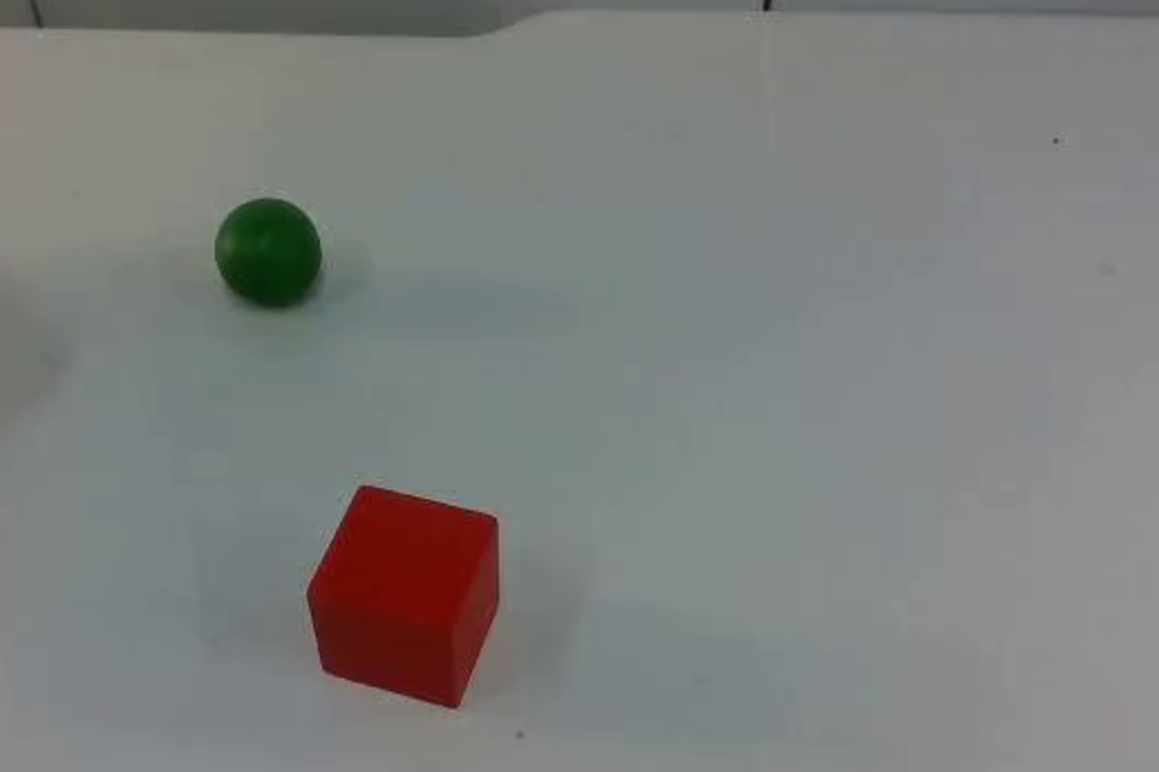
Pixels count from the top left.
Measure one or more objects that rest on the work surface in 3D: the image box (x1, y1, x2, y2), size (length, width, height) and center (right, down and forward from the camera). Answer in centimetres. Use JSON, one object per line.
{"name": "red cube", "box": [307, 486, 499, 707], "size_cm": [5.2, 4.8, 5.0], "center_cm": [-5.5, 7.3, 44.4]}

